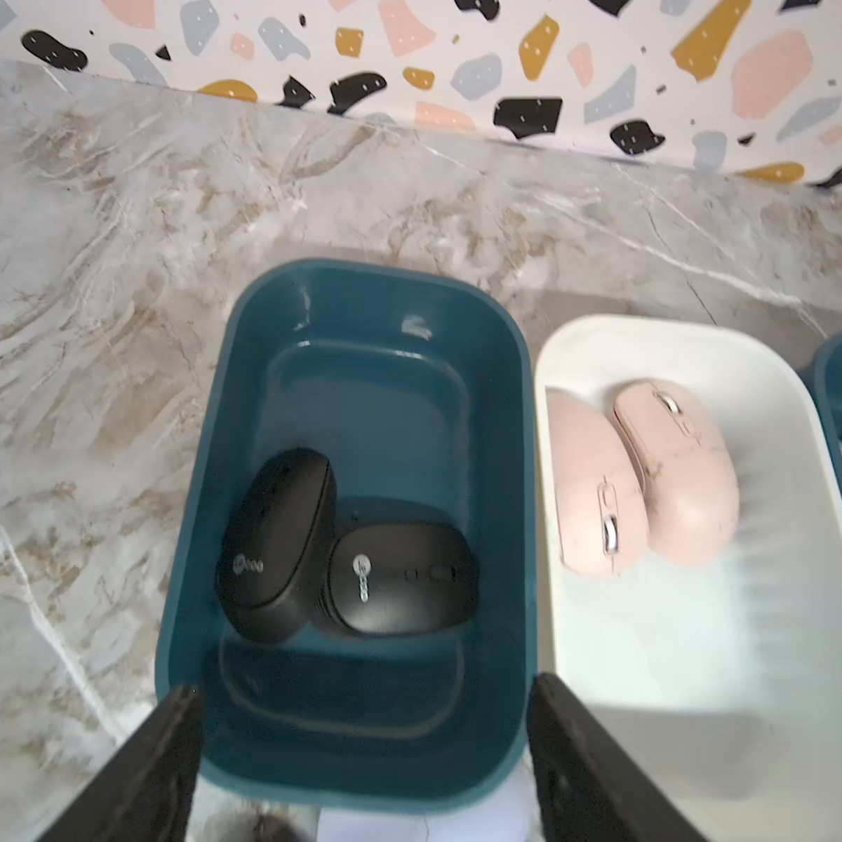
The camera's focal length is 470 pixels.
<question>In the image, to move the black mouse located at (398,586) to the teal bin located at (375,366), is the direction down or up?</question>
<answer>Up.</answer>
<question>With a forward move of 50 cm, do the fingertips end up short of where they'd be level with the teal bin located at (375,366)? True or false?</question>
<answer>False.</answer>
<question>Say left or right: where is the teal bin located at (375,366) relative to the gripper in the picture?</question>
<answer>Right.</answer>
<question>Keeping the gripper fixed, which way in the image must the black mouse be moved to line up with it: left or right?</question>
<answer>Left.</answer>
